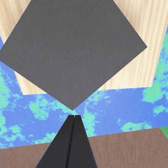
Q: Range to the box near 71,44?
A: Looks like 17.6 cm.
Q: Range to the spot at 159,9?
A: Looks like 20.8 cm.
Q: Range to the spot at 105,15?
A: Looks like 15.8 cm.
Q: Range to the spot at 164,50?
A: Looks like 24.5 cm.
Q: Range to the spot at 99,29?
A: Looks like 16.7 cm.
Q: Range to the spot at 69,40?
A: Looks like 17.3 cm.
